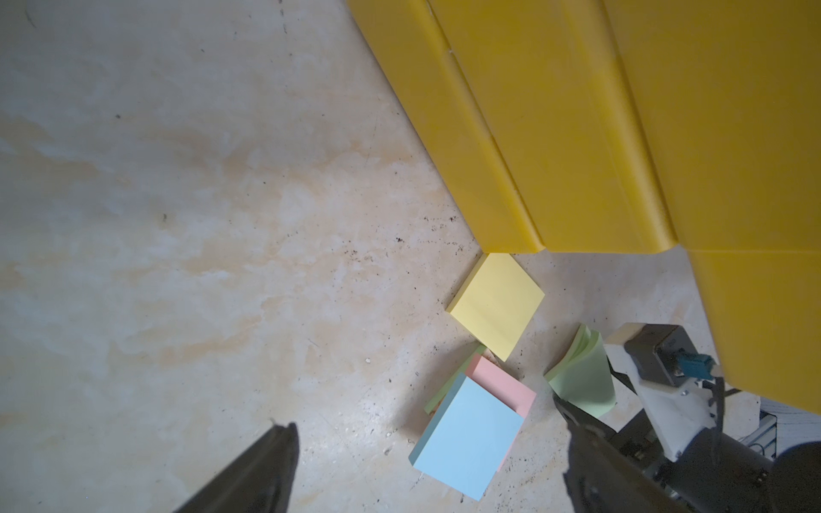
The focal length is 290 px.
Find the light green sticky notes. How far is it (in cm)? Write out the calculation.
Position in the image: (582, 377)
Edges: (565, 354), (615, 390)
Span in pixels = √((615 − 565)² + (390 − 354)²) = 62 px
Real span ≈ 6.3 cm
Distance from the camera = focal length × real span / span in pixels = 290 × 6.3 / 62 = 29.5 cm
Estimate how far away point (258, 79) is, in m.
0.188
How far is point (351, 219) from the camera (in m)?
0.216
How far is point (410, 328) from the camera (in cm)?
24.1
